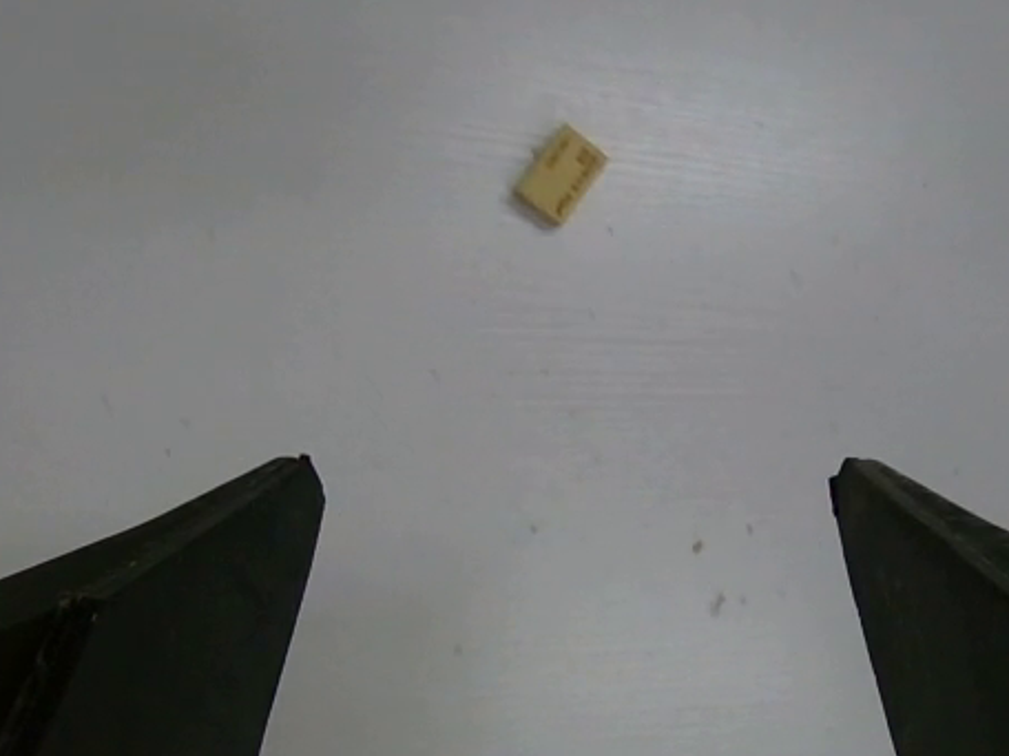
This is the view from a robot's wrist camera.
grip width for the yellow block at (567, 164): 1in
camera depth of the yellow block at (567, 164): 13in
